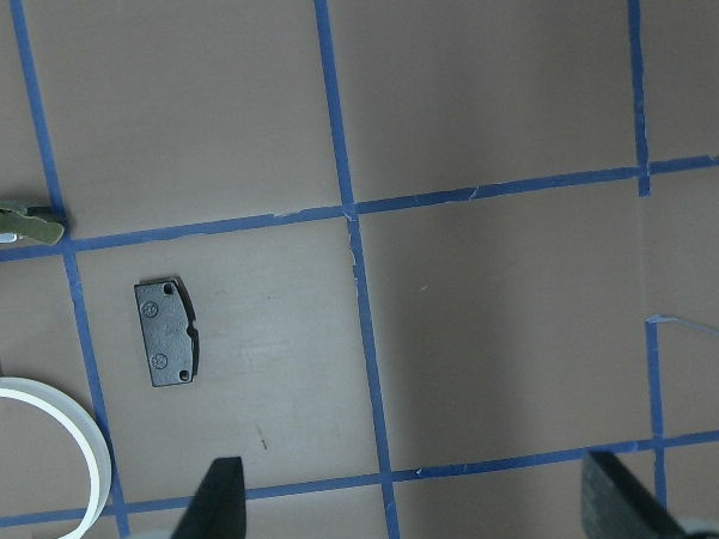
Q1. From the camera's point of view, is the point at (620,445) more than 10 inches away? True or false?
A1. true

Q2. the depth at the point at (286,105)? Use inches. A rough figure will do. Spell it out.
A2. eighteen inches

Q3. depth from camera for the point at (354,214)
Use inches. A rough figure will do. Spell it out.
A3. eighteen inches

Q4. Not the pixel distance, the real one: how far is the point at (708,286) from the point at (585,91)? Use inches. A rough figure will do. Spell it out.
A4. eight inches

Q5. How far would I have to move to get from the point at (286,105) to the point at (354,214) in a straight line? Use inches. A rough figure will do. Spell it out.
A5. four inches

